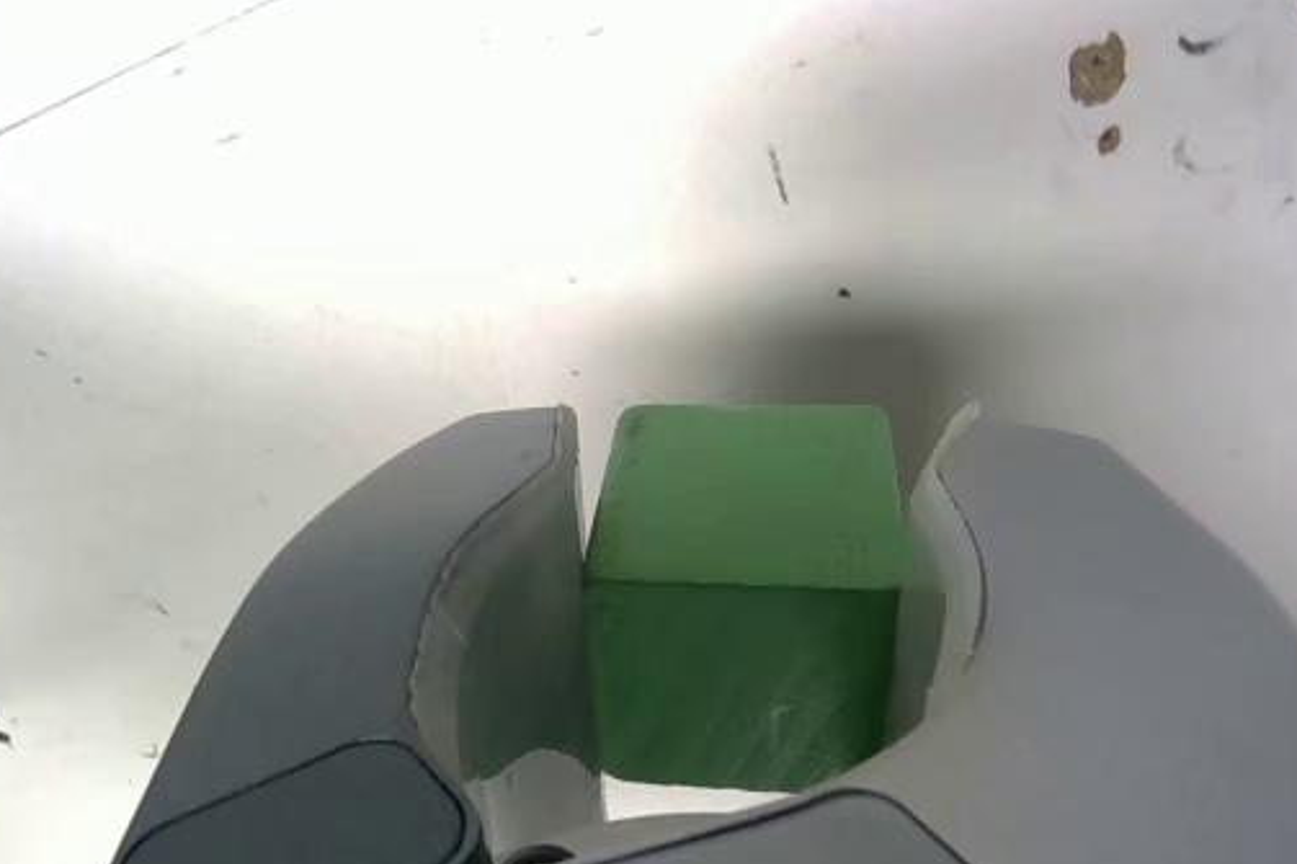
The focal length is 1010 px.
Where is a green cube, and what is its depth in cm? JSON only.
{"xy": [746, 548], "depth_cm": 12.2}
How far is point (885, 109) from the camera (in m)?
0.207
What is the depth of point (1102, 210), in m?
0.213
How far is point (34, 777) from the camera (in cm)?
38.6
